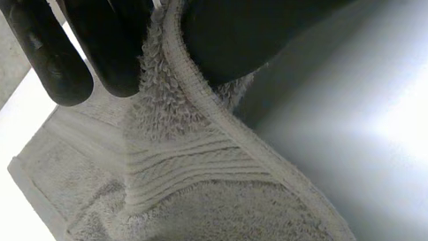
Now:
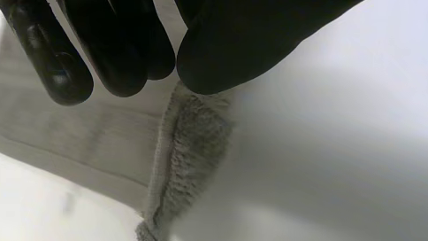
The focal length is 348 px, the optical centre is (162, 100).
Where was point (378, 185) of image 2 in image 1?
out of view
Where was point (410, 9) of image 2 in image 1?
out of view
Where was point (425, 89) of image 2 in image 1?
out of view
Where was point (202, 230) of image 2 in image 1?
out of view
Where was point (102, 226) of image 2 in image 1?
out of view
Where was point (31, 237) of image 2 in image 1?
out of view
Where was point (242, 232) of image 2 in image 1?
out of view
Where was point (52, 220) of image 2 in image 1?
out of view
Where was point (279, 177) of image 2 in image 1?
out of view
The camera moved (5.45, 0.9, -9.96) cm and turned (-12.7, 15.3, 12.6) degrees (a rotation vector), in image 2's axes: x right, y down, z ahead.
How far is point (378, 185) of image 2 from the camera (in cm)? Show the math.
Match in image 1: out of view, so can't triangulate
Estimated depth ≈ 25.6 cm
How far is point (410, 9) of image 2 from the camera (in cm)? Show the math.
Match in image 1: out of view, so can't triangulate
Estimated depth ≈ 27.3 cm
